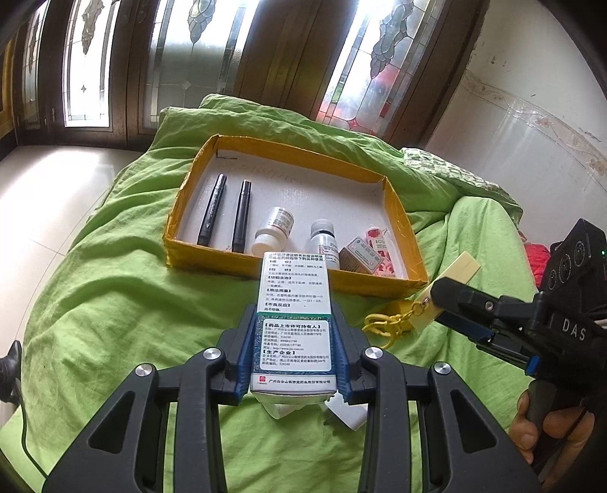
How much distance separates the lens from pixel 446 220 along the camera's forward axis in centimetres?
41.0

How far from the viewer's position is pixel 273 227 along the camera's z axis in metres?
0.249

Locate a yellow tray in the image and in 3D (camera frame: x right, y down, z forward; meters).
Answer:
[215, 256], at (-0.071, 0.007, 0.208)

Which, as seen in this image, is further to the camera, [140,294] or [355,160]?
[355,160]

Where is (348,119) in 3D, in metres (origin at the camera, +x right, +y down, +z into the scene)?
(0.277, -0.630, 0.991)

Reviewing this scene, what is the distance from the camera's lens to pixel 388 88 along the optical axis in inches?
33.18

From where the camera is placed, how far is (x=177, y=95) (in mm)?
900

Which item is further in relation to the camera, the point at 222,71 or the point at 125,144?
the point at 125,144

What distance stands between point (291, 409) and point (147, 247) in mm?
209

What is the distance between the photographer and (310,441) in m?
0.147

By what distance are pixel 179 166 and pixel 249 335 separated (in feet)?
1.016

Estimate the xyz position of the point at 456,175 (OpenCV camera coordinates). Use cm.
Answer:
(39.5, -17.7, 43.8)

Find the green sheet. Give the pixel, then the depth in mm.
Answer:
(114, 303), 161 mm

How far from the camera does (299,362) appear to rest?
0.088m

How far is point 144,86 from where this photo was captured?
0.825m

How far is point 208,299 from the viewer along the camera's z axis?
0.670ft

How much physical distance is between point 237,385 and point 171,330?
14.3 cm

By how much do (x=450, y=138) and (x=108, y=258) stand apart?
137.7cm
